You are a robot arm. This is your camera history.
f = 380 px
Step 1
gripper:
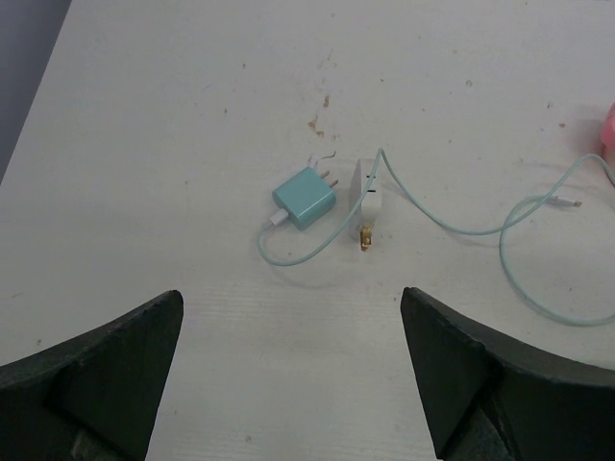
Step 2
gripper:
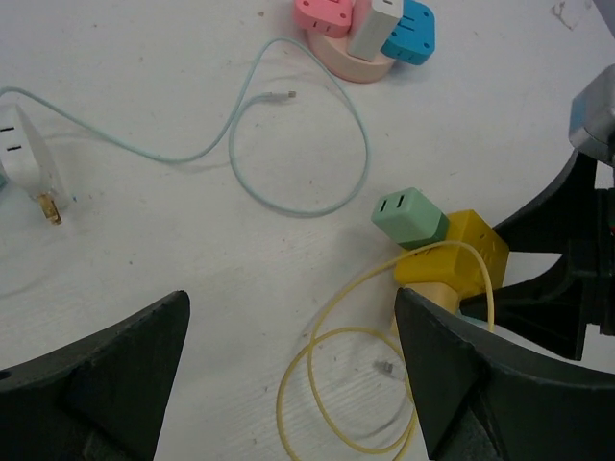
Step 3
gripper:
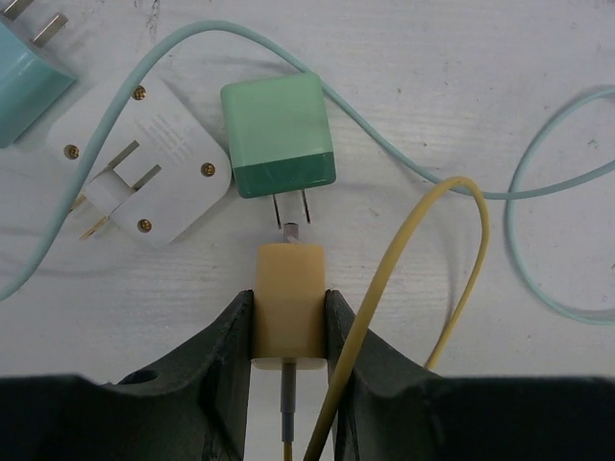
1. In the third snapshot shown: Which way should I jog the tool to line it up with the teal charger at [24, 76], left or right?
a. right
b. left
b. left
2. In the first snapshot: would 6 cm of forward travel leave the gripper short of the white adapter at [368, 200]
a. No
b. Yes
b. Yes
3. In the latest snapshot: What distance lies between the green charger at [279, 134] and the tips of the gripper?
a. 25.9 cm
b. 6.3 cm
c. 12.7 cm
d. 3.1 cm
b. 6.3 cm
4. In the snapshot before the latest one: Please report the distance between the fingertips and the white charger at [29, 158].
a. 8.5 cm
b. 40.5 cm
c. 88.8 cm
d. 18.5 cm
d. 18.5 cm
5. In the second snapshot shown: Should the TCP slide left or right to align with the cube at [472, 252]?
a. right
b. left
a. right
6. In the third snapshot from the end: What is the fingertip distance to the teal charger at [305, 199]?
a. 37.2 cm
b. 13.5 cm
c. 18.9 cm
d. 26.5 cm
c. 18.9 cm
